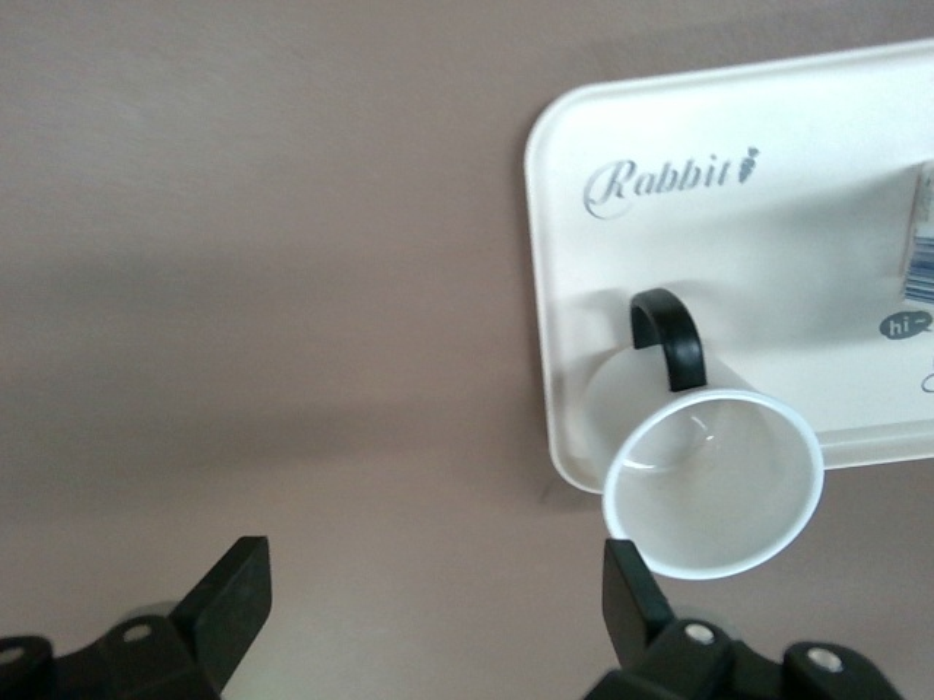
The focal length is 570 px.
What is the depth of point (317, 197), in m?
0.29
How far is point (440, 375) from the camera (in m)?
0.32
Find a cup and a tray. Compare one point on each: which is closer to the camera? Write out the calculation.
Cup: pixel (711, 465), depth ≈ 32.1 cm
Tray: pixel (747, 188), depth ≈ 28.4 cm
Comparison: 28.4 < 32.1
Answer: tray
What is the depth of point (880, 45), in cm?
26.4
